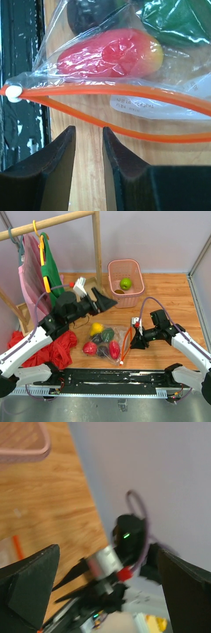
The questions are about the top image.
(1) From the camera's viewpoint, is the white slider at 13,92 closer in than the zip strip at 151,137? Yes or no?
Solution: Yes
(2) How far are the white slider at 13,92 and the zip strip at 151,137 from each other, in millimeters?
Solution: That's roughly 157 millimeters.
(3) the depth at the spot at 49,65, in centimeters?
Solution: Maybe 22.2 centimeters.
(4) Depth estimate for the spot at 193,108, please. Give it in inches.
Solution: Its depth is about 6.6 inches.
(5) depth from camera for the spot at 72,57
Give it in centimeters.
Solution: Somewhere near 21.3 centimeters.
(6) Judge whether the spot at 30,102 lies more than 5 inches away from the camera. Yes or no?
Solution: Yes
